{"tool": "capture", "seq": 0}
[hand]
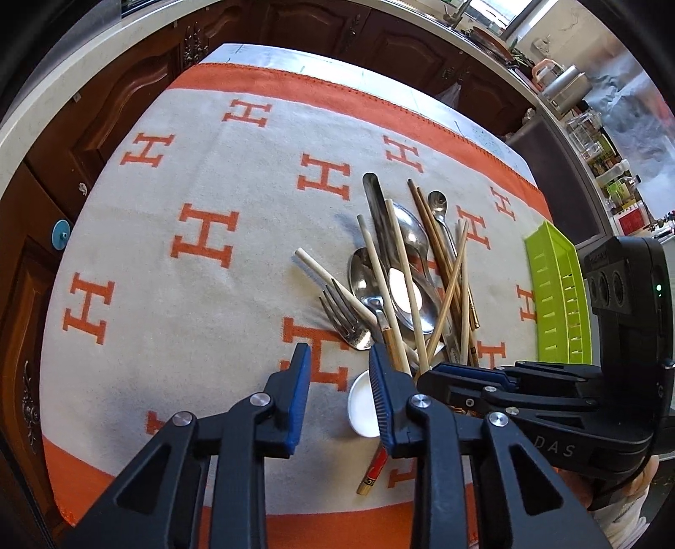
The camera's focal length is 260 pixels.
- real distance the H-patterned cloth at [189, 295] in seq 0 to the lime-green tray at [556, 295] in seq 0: 0.371 m
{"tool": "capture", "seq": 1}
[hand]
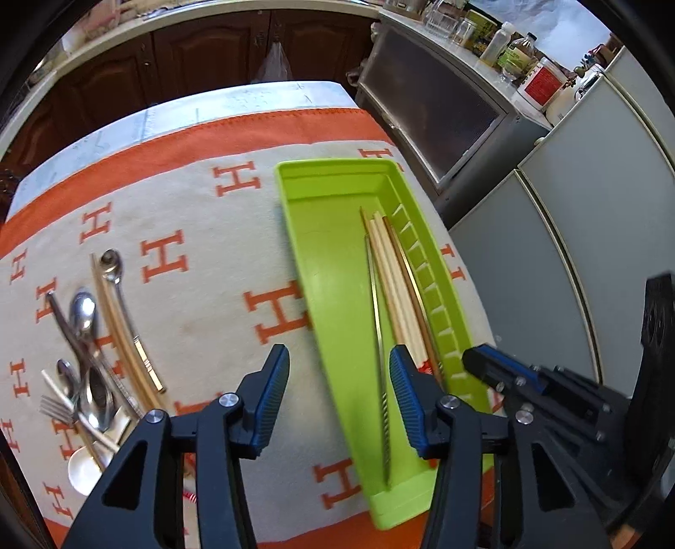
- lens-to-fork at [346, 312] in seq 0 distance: 0.176 m
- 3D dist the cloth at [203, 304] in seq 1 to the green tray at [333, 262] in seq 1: 0.117 m
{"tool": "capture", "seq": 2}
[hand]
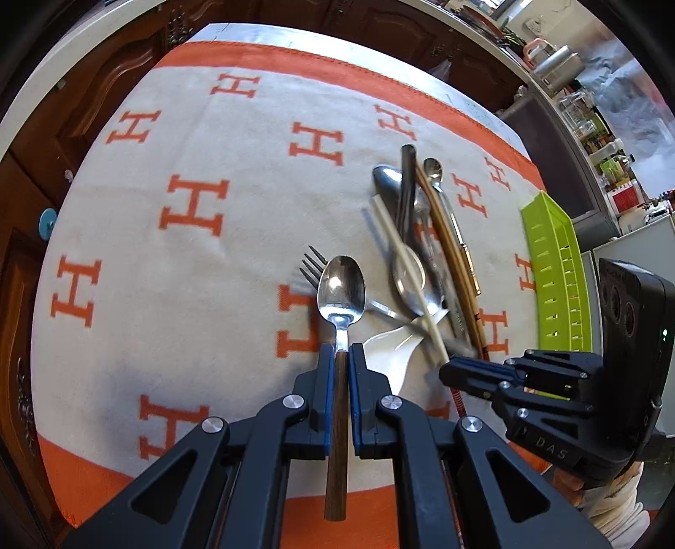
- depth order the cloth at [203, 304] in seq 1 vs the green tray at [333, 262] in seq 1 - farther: The green tray
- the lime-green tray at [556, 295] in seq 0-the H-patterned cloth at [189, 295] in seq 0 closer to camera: The H-patterned cloth
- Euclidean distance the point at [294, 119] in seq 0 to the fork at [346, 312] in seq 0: 0.203 m
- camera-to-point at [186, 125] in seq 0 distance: 0.186 m
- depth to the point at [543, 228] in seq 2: 0.249 m
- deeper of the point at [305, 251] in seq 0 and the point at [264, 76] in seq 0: The point at [264, 76] in seq 0
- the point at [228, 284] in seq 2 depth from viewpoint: 0.147 m
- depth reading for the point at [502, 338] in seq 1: 0.564 m
